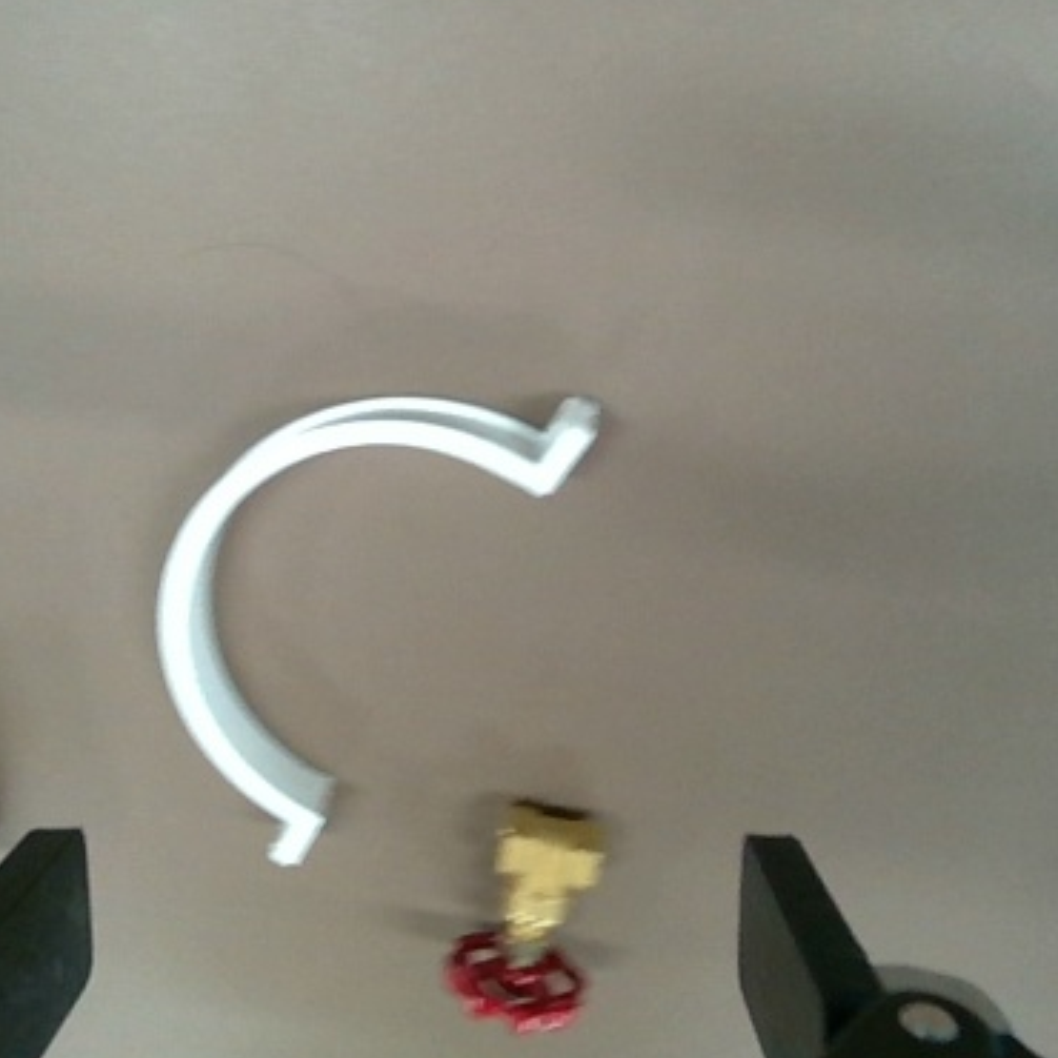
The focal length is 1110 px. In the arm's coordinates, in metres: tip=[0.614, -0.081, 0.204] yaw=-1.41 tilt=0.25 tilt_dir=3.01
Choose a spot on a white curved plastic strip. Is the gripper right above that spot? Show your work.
White curved plastic strip: at (527, 456)
Where the gripper would land: (492, 482)
Error right in the picture ≈ 0.011 m
Error up in the picture ≈ 0.006 m
Picture right, in the arm's axes = (cos(yaw), sin(yaw)) = (cos(-1.41), sin(-1.41)) = (0.160, -0.987)
Picture up, in the arm's axes = (-sin(yaw), cos(yaw)) = (0.987, 0.160)
Move = error right * picture right + error up * picture up = 0.011 * (0.160, -0.987) + 0.006 * (0.987, 0.160) = (0.008, -0.010) m
New position = tip + move = (0.614, -0.081) + (0.008, -0.010) = (0.622, -0.091) m
Distance to move = sqrt(0.008^2 + (-0.010)^2) = 0.013 m
Lined up (within 0.02 m)? 0.013 < 0.02, so yes
